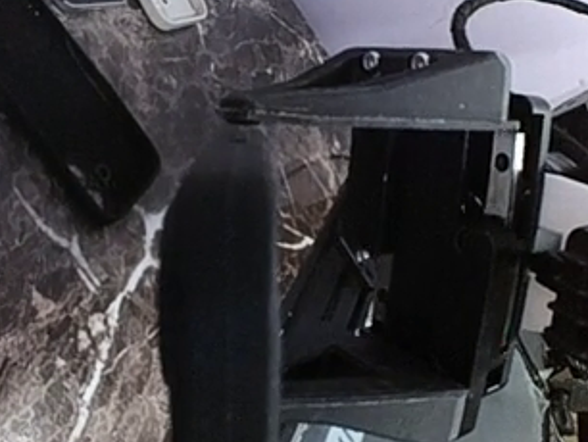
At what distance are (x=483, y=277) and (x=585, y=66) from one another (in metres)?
0.606

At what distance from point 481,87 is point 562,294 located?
0.203 feet

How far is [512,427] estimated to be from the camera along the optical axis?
80.7 centimetres

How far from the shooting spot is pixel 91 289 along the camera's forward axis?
335 millimetres

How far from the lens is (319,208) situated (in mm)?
581

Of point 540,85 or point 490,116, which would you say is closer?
point 490,116

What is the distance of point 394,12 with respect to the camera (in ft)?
2.487

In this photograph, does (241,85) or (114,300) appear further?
(241,85)

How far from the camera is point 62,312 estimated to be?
0.314 m

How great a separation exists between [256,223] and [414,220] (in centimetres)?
15.6

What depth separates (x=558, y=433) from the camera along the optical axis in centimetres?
319.6

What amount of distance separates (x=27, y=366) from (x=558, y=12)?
25.62 inches

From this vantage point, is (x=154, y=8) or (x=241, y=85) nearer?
(x=154, y=8)

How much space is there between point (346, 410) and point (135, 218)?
0.229m

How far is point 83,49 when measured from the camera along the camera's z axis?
1.292ft

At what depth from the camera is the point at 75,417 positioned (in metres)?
0.297

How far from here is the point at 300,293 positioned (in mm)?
497

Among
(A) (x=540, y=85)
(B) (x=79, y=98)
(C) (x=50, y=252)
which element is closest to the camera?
(C) (x=50, y=252)

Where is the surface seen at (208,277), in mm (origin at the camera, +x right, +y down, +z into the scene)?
(-9, 6, 72)

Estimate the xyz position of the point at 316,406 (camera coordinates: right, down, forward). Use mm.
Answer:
(7, 54, 187)

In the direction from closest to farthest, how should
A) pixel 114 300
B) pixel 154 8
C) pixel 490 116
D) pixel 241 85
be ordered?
1. pixel 490 116
2. pixel 114 300
3. pixel 154 8
4. pixel 241 85

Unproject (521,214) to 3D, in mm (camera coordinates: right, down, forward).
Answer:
(72, -1, 200)
